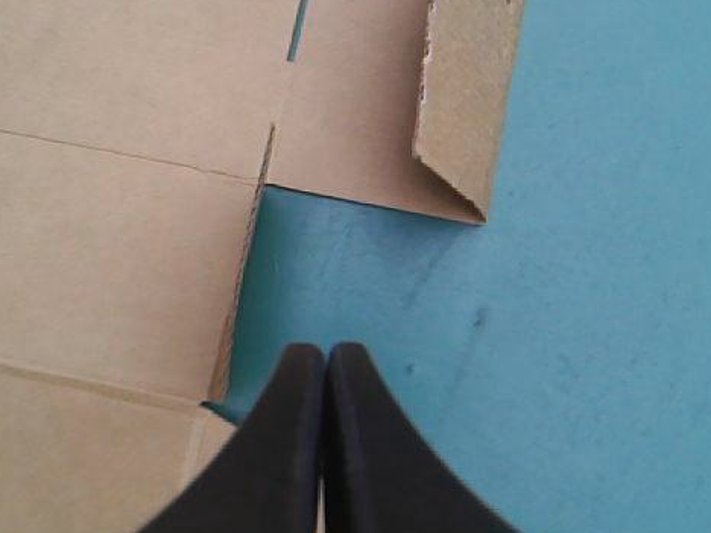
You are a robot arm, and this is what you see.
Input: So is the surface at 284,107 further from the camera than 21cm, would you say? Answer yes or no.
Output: Yes.
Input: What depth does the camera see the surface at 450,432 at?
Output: 33.7cm.
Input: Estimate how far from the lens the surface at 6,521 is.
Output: 32.8cm.
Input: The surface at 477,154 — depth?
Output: 33.3cm.
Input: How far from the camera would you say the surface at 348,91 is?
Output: 35.2cm.
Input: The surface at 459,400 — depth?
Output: 33.9cm.
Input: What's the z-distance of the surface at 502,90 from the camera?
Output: 35.1cm.
